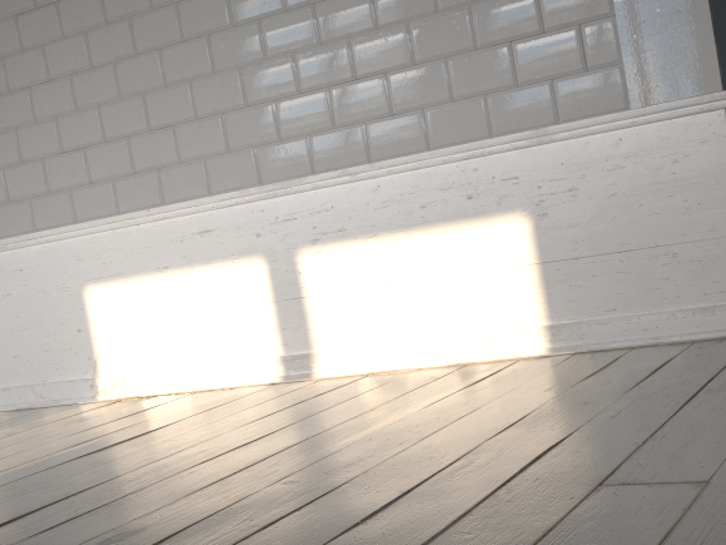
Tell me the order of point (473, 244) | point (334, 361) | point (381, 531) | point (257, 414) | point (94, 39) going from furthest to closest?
point (94, 39), point (334, 361), point (473, 244), point (257, 414), point (381, 531)

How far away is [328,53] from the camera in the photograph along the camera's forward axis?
10.4ft

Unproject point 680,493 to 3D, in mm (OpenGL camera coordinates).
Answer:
(420, -292, -1445)

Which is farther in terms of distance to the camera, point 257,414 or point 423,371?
point 423,371

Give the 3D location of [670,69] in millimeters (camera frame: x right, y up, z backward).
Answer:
(756, 499, -2692)

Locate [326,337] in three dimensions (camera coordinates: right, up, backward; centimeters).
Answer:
(-11, -19, -332)

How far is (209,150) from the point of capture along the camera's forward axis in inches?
135

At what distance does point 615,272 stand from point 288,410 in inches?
35.9

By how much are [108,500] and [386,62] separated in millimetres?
1519

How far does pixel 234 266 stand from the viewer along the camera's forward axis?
11.3 feet

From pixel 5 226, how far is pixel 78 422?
942 millimetres

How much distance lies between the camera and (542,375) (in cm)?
262

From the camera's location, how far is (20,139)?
3.81 meters

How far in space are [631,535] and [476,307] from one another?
5.80ft

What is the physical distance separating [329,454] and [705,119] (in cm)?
129

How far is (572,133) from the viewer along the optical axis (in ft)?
9.34

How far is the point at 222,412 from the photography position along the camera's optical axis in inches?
117

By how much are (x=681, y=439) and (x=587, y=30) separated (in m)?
1.37

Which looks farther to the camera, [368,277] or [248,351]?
[248,351]

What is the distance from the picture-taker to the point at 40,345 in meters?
3.91

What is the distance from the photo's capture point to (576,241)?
2.89 meters

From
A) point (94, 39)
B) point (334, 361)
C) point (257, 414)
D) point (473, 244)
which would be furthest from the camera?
point (94, 39)

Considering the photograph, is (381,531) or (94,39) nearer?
(381,531)
